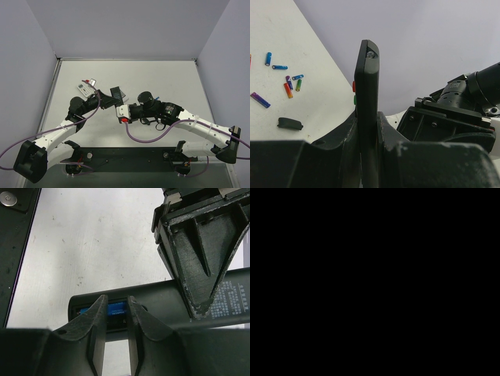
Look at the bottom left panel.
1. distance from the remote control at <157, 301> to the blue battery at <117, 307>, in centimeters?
3.4
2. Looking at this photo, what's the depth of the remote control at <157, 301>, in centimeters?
15.2
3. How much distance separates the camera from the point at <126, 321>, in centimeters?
15.0
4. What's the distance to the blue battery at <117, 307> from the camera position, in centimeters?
15.0
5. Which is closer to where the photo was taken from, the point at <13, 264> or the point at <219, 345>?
point at <219, 345>
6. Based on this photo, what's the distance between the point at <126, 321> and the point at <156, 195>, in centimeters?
46.9
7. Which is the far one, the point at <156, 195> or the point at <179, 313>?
point at <156, 195>
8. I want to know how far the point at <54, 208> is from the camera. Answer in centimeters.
37.7
